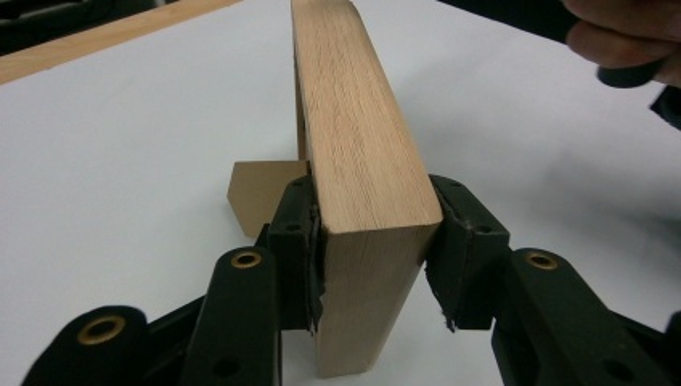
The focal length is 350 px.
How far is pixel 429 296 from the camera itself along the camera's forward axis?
0.634ft

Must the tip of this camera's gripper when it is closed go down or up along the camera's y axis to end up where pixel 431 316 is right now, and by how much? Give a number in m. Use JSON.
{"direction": "down", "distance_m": 0.058}

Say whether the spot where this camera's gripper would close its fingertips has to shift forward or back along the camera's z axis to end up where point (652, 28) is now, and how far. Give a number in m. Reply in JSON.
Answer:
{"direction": "forward", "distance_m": 0.023}

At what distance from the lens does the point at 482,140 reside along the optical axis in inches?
11.18

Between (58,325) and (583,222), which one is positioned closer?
(58,325)

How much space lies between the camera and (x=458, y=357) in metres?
0.17

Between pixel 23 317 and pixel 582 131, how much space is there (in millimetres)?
407

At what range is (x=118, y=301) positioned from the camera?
181 millimetres

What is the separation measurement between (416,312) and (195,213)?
14.6 centimetres

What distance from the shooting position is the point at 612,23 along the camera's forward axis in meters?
0.14

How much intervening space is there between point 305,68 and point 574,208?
22.9cm

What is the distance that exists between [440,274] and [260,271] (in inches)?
1.48

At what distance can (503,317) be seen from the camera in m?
0.07

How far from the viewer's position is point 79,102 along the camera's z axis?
28.5 cm

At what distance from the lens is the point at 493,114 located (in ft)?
1.01

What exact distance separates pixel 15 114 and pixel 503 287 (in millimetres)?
360

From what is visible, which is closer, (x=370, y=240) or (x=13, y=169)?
(x=370, y=240)

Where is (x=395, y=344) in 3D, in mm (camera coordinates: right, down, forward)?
(28, 76, 175)

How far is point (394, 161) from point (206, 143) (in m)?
0.22

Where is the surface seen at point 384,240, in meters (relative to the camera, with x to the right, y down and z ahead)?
(0.009, 0.009, 0.070)

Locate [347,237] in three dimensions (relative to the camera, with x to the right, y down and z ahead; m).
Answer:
(0.001, 0.008, 0.067)

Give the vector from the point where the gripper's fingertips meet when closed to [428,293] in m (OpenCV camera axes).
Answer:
(0.039, 0.048, 0.081)

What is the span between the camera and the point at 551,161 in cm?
27.3

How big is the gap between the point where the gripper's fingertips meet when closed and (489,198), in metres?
0.16

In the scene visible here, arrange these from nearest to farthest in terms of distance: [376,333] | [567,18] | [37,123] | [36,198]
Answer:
1. [376,333]
2. [567,18]
3. [36,198]
4. [37,123]

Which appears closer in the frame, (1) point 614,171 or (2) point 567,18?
(2) point 567,18

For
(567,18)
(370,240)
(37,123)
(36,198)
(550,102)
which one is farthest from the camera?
(550,102)
